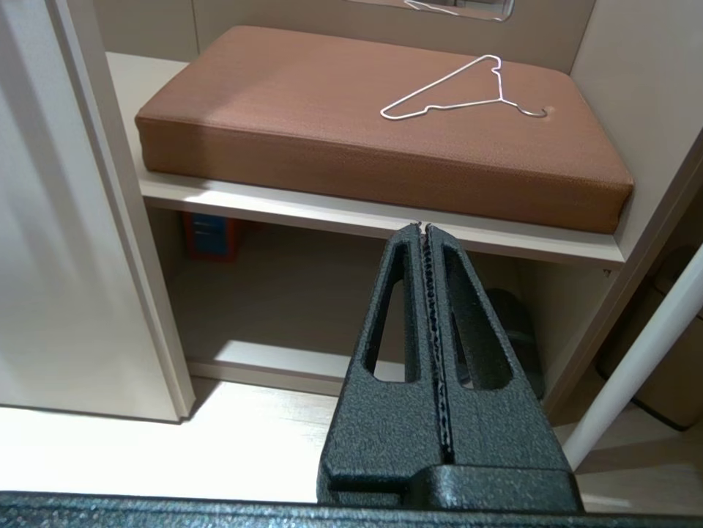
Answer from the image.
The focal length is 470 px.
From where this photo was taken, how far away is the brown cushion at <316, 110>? 0.674 m
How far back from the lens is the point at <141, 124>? 0.649 m
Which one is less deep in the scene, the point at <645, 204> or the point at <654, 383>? The point at <645, 204>
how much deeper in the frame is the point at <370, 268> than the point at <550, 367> 0.269 m
